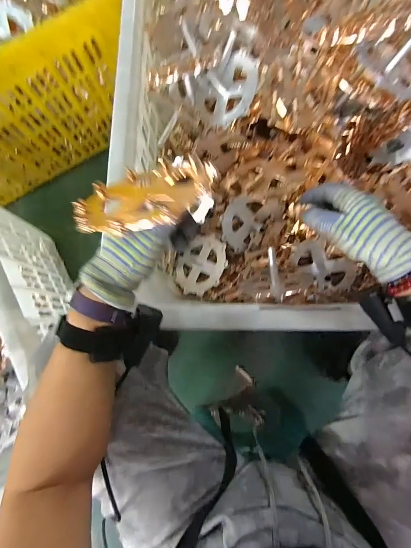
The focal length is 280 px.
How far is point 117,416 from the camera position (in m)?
0.331

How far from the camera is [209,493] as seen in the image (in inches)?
15.44

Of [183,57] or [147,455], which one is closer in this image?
[147,455]

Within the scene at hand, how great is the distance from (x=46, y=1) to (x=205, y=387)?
3.178ft

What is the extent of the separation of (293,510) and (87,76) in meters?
0.857

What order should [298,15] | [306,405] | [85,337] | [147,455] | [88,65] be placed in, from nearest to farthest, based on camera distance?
[85,337] → [147,455] → [298,15] → [88,65] → [306,405]

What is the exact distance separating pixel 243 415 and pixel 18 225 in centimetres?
73.9

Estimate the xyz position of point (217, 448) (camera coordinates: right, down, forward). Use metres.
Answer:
(0.018, 0.272, 0.445)

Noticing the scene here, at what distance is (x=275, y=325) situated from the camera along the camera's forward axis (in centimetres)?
38.8

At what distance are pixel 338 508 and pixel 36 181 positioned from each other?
3.406 feet

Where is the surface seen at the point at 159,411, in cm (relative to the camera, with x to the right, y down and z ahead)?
(-6.2, 18.2, 37.5)

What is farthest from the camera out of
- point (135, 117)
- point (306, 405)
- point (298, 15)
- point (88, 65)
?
point (306, 405)

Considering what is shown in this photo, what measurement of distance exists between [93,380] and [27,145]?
67.2 centimetres

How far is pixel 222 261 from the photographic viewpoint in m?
0.584

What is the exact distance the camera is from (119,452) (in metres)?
0.330

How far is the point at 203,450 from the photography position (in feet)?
1.360

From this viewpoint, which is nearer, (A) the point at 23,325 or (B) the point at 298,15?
(A) the point at 23,325

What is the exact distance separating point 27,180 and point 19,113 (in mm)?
285

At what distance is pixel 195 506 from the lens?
0.380m

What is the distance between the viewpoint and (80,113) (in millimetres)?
686

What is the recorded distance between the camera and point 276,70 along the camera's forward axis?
48.5 cm

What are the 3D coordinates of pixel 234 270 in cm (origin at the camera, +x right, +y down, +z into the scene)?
(6.1, -0.8, 58.7)

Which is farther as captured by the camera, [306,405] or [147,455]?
[306,405]
